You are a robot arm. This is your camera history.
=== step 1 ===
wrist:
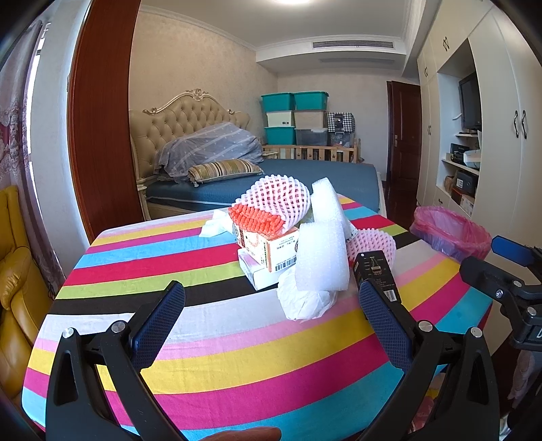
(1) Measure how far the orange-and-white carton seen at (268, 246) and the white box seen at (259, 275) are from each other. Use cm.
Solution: 5
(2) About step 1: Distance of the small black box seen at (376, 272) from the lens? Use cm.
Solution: 23
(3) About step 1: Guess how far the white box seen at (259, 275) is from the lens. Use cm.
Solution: 28
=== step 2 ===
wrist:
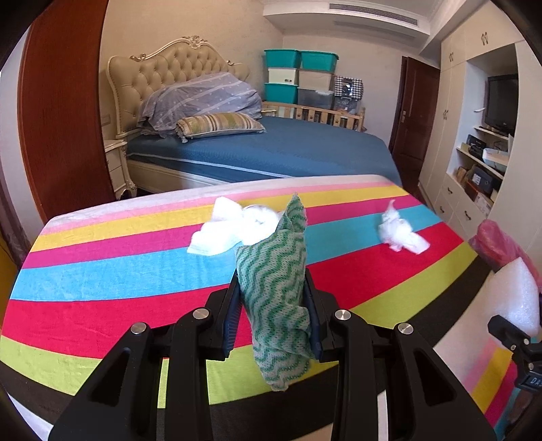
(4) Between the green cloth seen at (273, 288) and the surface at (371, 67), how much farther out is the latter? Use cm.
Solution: 259
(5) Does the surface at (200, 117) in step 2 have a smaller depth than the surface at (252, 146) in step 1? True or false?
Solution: True.
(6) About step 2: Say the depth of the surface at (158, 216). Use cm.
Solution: 27
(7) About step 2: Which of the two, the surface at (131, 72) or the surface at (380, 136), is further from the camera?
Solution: surface at (380, 136)
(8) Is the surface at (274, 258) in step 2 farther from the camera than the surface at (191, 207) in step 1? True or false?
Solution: False.
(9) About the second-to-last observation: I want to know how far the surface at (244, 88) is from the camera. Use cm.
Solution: 298
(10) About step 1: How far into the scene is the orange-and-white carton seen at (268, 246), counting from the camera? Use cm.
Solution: 25
